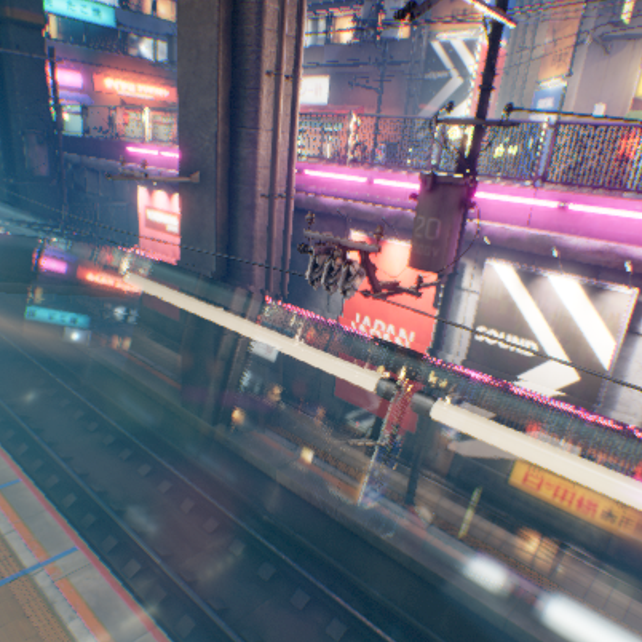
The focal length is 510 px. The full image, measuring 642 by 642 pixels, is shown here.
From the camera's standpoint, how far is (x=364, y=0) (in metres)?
23.5

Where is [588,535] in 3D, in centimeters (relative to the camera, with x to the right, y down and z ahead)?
(556, 449, 1029)

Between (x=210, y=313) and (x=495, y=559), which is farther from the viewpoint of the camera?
(x=495, y=559)

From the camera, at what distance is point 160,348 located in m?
19.2

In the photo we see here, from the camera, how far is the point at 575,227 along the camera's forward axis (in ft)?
32.6

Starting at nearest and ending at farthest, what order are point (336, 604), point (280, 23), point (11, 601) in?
point (11, 601) < point (336, 604) < point (280, 23)

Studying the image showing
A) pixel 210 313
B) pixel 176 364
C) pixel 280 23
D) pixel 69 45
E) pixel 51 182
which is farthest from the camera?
pixel 69 45

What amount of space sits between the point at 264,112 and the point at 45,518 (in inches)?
386

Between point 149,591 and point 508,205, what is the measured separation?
1082 centimetres

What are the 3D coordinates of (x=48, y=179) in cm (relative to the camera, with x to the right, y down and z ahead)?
(-1130, -576, 2175)

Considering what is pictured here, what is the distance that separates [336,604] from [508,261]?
25.6ft

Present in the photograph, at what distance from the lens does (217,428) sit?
1405 centimetres

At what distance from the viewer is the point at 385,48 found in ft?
79.1

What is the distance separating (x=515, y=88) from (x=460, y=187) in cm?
2152

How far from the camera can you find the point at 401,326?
11.8 meters

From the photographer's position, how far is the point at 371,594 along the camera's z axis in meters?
10.4

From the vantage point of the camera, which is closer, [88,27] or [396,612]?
[396,612]

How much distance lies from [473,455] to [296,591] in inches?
188

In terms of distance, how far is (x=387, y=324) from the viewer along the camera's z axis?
12080mm

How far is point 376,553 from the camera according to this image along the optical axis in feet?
34.9

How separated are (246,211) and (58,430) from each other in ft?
30.3

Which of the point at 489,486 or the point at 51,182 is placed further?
the point at 51,182

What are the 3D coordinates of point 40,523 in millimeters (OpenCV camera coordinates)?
(-5621, 4085, 9969)
